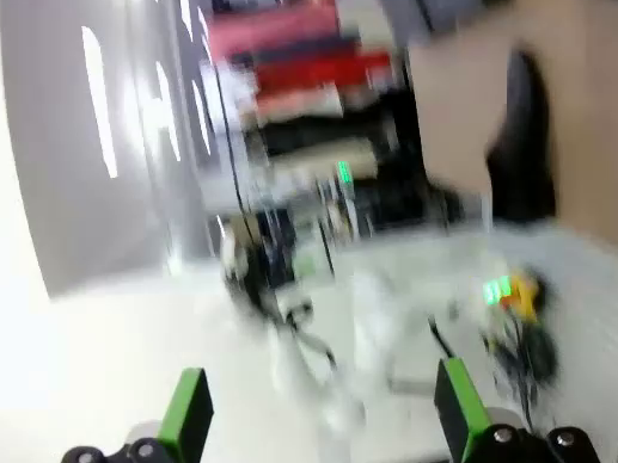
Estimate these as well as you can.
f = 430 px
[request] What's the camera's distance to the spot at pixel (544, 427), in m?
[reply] 0.89 m.
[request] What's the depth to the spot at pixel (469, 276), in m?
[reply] 1.02 m.
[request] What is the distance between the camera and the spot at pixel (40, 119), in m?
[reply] 2.00 m.
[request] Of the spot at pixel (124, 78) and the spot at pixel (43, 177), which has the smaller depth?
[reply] The spot at pixel (43, 177).
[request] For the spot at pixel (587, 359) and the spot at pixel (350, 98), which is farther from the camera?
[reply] The spot at pixel (350, 98).
